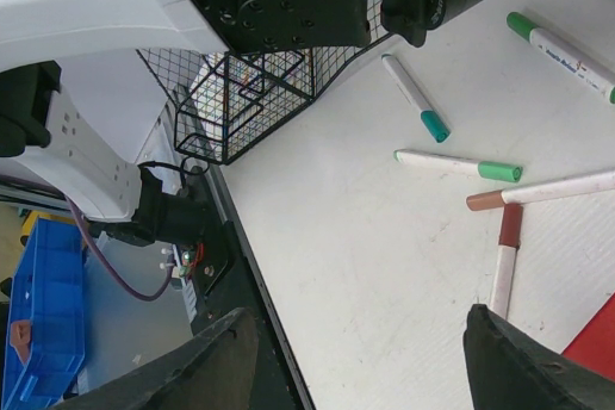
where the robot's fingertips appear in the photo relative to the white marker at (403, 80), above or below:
below
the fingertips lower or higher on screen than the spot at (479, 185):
lower
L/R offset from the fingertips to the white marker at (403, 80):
right: 3.6 cm
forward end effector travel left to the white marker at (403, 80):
33.5 cm
